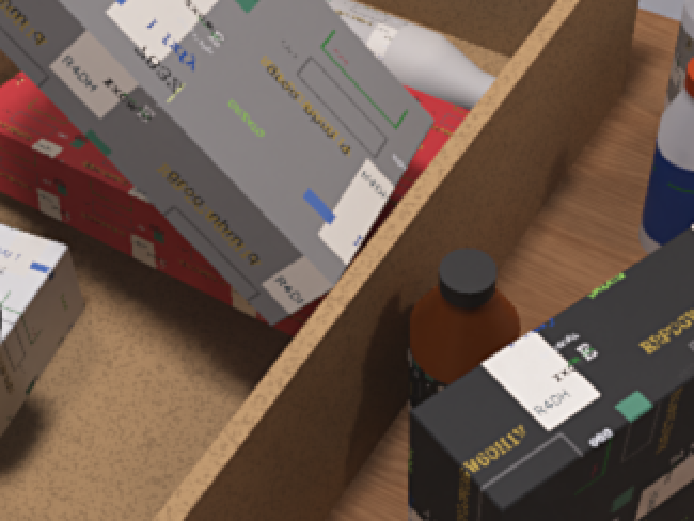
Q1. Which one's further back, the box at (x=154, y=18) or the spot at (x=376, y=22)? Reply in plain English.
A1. When the box at (x=154, y=18) and the spot at (x=376, y=22) are compared by camera distance, the farther is the spot at (x=376, y=22).

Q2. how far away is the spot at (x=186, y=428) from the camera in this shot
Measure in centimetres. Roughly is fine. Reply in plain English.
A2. The estimated depth of the spot at (x=186, y=428) from the camera is 86 centimetres.

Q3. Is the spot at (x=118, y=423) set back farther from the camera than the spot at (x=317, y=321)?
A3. yes

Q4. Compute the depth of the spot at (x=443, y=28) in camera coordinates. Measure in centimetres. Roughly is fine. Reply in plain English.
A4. Relative to the camera, the spot at (x=443, y=28) sits at a depth of 108 centimetres.

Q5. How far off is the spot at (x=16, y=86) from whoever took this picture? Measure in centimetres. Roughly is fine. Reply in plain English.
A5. The distance from the camera to the spot at (x=16, y=86) comes out to 95 centimetres.

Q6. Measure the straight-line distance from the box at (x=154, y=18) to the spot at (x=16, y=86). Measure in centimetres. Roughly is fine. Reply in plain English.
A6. A straight line from the box at (x=154, y=18) to the spot at (x=16, y=86) would be 27 centimetres long.

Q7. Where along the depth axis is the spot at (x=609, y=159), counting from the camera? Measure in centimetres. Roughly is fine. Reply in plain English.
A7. The distance between the lens and the spot at (x=609, y=159) is 100 centimetres.

